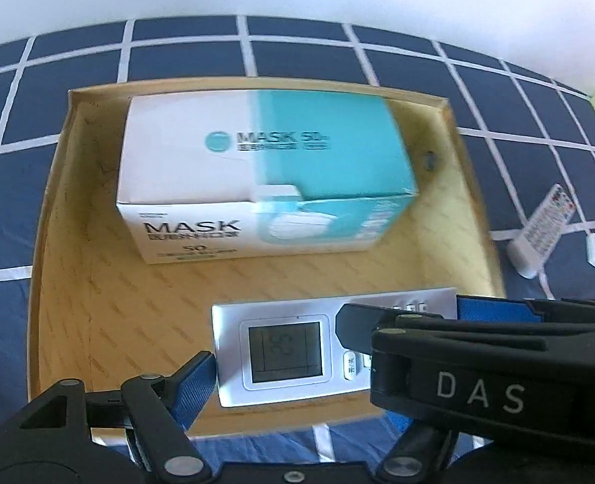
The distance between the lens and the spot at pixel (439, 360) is 3.1 inches.
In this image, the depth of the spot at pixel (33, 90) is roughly 13.0 inches.
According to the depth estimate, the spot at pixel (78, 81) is 13.7 inches from the camera.
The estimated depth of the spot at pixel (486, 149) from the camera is 18.7 inches.
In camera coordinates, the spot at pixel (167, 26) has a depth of 16.3 inches.
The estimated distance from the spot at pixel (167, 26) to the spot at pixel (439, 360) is 19.6 inches.
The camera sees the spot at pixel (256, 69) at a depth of 16.4 inches.
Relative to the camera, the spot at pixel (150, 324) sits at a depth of 10.9 inches.
